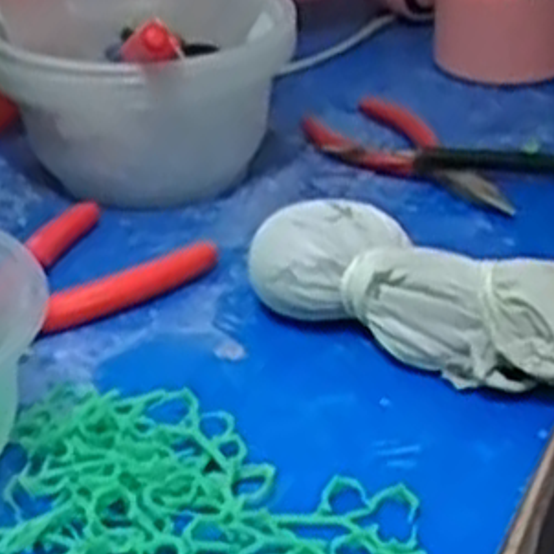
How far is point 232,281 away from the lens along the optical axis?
482mm

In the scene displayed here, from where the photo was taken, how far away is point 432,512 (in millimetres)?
355

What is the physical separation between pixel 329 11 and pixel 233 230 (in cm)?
25.2

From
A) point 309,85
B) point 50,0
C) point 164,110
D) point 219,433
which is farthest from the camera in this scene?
point 309,85

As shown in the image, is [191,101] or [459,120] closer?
[191,101]

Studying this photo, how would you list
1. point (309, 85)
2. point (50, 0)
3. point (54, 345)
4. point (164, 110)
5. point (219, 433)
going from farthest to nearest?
point (309, 85)
point (50, 0)
point (164, 110)
point (54, 345)
point (219, 433)

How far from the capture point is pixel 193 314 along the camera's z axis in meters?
0.464

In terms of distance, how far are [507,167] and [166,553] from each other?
0.282 m

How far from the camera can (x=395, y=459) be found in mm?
382

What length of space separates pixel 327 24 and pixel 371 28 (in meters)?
0.028

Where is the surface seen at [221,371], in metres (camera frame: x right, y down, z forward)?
(-0.020, 0.034, 0.426)

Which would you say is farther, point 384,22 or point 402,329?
point 384,22

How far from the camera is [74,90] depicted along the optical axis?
503 millimetres

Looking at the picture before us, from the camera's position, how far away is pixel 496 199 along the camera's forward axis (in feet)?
1.742

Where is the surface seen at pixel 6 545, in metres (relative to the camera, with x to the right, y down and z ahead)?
(-0.078, 0.077, 0.340)

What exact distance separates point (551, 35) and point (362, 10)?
0.119 m

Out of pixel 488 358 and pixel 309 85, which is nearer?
pixel 488 358

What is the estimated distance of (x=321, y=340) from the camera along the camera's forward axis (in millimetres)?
440

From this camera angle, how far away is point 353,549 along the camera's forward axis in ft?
1.118

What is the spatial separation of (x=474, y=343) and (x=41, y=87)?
217 mm

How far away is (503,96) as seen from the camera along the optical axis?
636 mm

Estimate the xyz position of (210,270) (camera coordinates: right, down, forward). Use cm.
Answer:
(-2.7, -0.2, 48.8)

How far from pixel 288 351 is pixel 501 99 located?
255 mm
